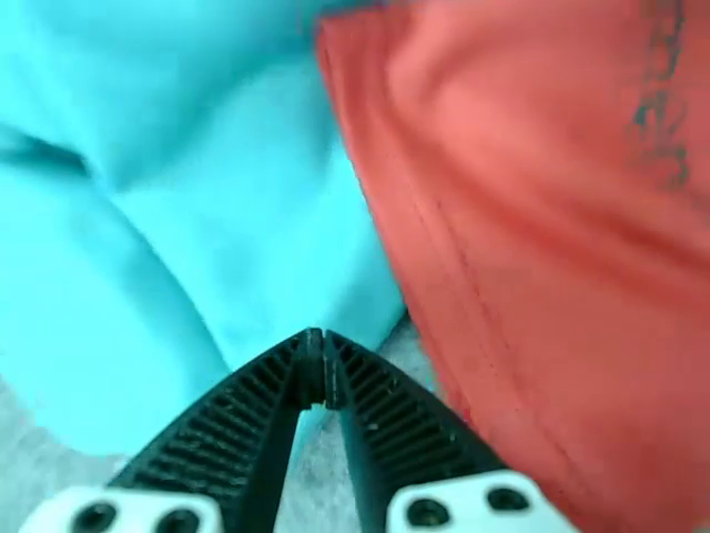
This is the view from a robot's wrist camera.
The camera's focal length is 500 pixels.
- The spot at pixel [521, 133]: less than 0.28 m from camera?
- Yes.
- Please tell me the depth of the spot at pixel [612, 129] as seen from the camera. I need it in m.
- 0.138 m.
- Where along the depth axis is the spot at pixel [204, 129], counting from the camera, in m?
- 0.149 m.
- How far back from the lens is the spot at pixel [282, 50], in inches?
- 5.8 in.
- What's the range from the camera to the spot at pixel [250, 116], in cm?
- 15.0 cm.
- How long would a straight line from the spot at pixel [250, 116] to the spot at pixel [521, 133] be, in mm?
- 78 mm.
